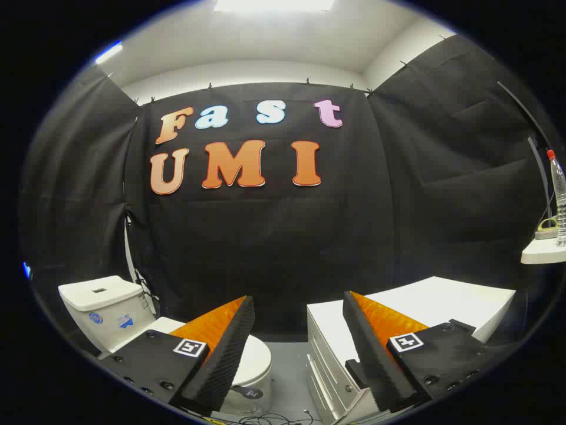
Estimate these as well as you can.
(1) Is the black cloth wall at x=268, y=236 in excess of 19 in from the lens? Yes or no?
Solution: Yes.
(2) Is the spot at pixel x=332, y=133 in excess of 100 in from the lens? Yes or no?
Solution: No.
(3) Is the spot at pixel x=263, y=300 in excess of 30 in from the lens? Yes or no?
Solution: Yes.
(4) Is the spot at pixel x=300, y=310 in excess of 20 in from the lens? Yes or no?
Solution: Yes.
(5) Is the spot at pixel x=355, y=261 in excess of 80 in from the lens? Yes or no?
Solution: No.
